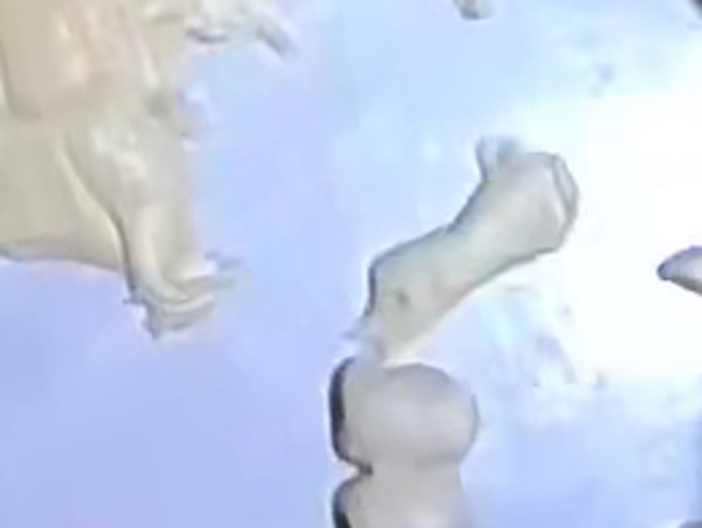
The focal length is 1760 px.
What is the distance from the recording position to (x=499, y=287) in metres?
0.595

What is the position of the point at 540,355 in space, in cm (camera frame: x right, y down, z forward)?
(6.4, 3.1, 59.3)

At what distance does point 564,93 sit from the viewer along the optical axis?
60.6 centimetres

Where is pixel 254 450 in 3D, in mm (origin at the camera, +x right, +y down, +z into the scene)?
(-33, 63, 593)

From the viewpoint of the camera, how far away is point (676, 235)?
605 mm

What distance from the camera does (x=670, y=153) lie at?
607 mm

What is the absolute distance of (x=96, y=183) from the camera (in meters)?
0.587

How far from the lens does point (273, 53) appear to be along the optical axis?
59.6cm

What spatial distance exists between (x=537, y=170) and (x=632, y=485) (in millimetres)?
111

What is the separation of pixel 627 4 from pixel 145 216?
0.590 feet

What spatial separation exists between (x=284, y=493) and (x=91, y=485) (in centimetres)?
6.6

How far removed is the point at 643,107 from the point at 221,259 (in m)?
0.154

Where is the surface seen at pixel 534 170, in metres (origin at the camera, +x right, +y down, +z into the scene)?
(0.062, -0.032, 0.595)

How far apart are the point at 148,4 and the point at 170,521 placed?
0.571ft

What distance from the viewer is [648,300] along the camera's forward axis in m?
0.599

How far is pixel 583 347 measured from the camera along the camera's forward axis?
23.42 inches

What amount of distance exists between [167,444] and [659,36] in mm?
219

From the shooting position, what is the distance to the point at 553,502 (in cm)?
58.9
